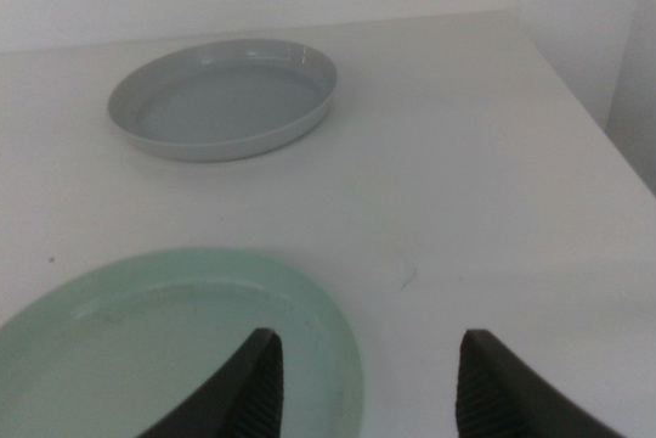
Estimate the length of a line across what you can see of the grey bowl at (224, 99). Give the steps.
True span ≈ 18.4 cm
Opposite edges: (109, 116), (336, 85)
Apparent span = √((336 - 109)² + (116 - 85)²) = 229 px
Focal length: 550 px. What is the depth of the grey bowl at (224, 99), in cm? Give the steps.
Depth = focal length · true span / apparent span = 550 · 18.4 / 229 = 44.2 cm
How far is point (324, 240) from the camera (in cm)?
33.2
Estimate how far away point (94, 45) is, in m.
0.578
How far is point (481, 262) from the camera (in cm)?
31.1
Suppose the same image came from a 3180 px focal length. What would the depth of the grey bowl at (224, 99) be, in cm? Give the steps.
Depth = focal length · true span / apparent span = 3180 · 18.4 / 229 = 255.5 cm
